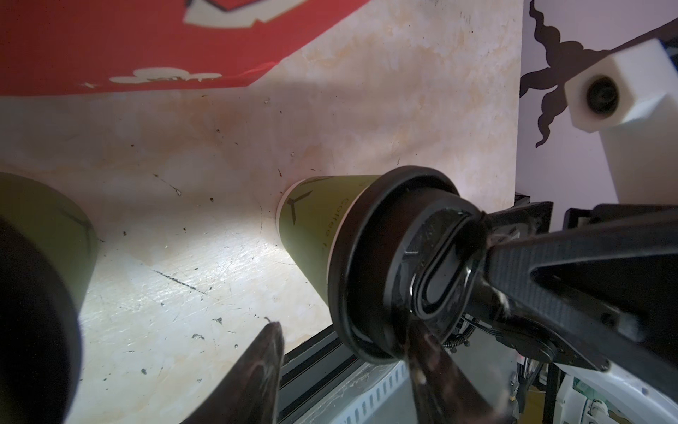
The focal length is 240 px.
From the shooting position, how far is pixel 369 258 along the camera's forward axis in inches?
3.64

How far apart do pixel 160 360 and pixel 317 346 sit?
12.3 cm

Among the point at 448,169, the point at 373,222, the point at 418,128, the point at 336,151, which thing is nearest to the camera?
the point at 373,222

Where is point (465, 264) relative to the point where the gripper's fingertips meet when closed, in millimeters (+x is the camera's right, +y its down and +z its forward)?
(58, -24, 17)

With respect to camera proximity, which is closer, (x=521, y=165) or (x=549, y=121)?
(x=549, y=121)

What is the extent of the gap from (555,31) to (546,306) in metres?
0.57

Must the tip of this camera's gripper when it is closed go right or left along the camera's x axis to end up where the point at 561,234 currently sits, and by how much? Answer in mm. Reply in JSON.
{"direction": "right", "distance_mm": 86}

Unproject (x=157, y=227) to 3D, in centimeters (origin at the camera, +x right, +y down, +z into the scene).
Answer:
(-11.2, 1.4, 14.3)

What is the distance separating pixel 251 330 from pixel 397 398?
23.6 cm

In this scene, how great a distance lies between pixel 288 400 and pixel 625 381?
296mm

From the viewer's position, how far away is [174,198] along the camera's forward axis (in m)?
0.15

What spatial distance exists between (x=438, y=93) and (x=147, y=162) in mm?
296

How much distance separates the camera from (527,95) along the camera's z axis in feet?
1.60

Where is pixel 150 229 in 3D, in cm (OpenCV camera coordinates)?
(-11.4, 1.5, 14.1)

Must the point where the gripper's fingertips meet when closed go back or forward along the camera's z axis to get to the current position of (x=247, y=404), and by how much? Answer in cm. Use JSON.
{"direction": "back", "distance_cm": 3.0}

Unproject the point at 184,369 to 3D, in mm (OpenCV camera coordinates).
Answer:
(-107, 106, 160)

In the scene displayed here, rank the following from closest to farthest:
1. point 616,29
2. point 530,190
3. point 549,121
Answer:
point 616,29 → point 549,121 → point 530,190

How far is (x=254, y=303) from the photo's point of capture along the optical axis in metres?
0.18

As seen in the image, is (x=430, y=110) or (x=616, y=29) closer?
(x=430, y=110)

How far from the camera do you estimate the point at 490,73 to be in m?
0.36

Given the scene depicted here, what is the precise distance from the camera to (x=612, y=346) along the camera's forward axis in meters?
0.09

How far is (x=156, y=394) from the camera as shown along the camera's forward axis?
0.15 metres

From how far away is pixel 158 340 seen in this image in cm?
14.9

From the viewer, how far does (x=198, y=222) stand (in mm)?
155

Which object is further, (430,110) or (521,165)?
(521,165)

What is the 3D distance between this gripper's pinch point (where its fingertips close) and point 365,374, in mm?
208

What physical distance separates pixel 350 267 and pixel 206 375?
0.15 metres
